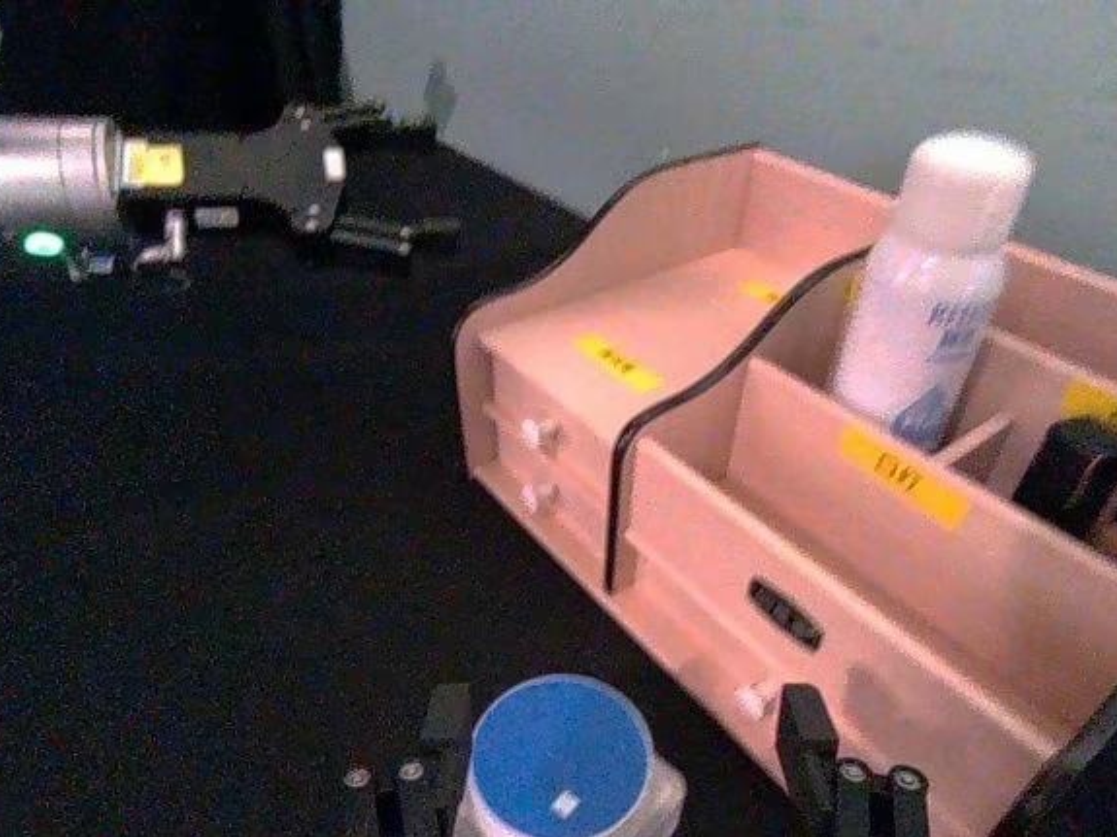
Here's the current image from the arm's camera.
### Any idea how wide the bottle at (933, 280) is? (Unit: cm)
approximately 4.3cm

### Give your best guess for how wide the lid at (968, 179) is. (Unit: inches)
approximately 1.4in

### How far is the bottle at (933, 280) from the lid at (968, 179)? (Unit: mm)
approximately 31mm

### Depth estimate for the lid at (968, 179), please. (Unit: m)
approximately 0.225m

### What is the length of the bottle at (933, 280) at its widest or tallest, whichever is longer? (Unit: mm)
approximately 96mm

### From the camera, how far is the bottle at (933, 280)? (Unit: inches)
approximately 9.5in

